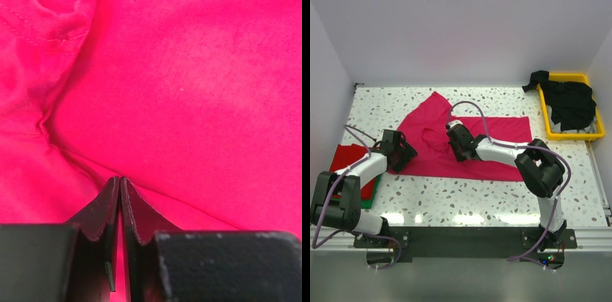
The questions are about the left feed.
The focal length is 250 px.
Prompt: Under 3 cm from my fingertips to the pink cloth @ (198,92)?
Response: No.

